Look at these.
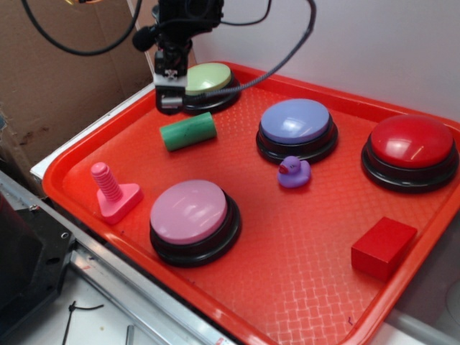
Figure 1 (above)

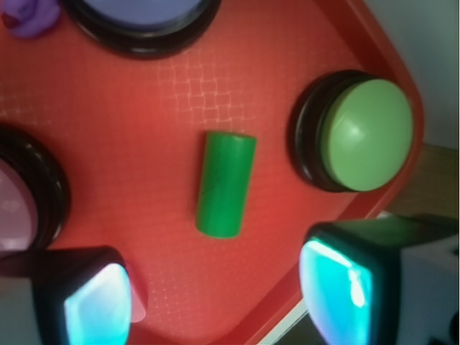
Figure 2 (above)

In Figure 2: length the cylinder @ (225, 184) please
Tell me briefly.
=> It comes to about 61 mm.
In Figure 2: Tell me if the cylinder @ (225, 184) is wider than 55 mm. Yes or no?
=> No
